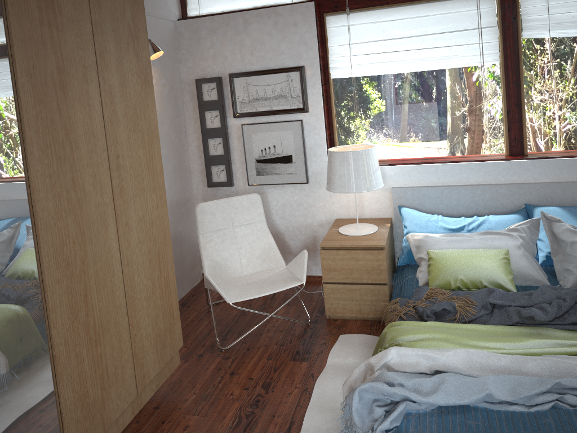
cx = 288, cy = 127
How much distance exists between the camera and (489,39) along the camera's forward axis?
3.50m

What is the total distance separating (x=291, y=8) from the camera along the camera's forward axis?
3.77 meters

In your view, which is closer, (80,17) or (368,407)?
(368,407)

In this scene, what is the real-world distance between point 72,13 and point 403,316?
2139 mm

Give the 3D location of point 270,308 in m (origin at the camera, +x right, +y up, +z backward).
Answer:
(-0.13, -1.30, -3.52)

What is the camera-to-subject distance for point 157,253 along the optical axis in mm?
2482

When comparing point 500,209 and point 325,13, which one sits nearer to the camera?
point 500,209

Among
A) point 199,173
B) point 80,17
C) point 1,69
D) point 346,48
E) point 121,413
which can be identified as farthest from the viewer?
point 199,173

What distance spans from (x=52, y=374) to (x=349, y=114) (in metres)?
2.67

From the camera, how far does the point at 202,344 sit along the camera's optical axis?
3110 mm

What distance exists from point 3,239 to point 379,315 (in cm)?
233

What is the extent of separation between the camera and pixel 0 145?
1.64 m

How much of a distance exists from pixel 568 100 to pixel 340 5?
5.80 ft

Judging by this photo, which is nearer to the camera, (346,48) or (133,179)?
(133,179)

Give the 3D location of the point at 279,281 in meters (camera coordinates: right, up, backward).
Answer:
(-0.06, -1.01, -3.23)

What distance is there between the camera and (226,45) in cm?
394

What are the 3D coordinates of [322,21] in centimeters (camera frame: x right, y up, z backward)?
(26, 83, -384)

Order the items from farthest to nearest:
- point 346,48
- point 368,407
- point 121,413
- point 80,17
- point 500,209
point 346,48 > point 500,209 > point 121,413 > point 80,17 > point 368,407

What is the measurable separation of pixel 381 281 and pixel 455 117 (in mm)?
1339

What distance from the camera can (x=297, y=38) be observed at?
3778 millimetres

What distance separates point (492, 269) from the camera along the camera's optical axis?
2.76 metres

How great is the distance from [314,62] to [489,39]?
1268mm

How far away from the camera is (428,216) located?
3422 millimetres
